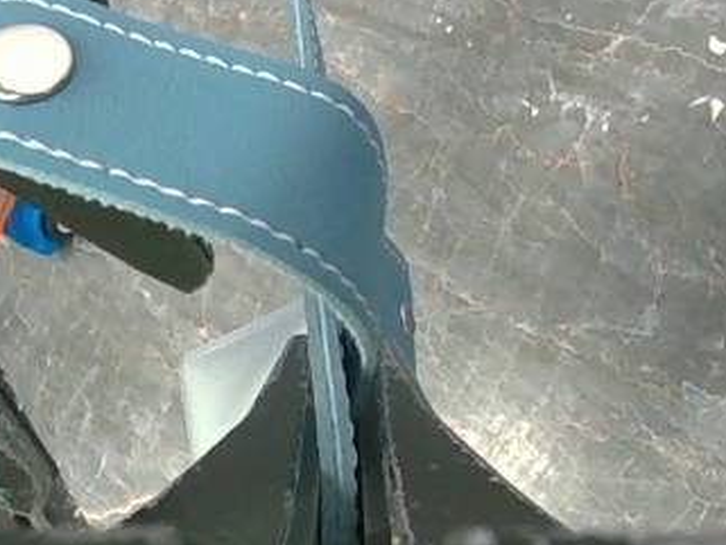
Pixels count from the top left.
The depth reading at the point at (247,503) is 0.085 metres.
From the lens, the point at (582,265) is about 0.380 metres away.
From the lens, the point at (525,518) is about 0.082 metres away.
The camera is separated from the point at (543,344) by 0.381 metres.
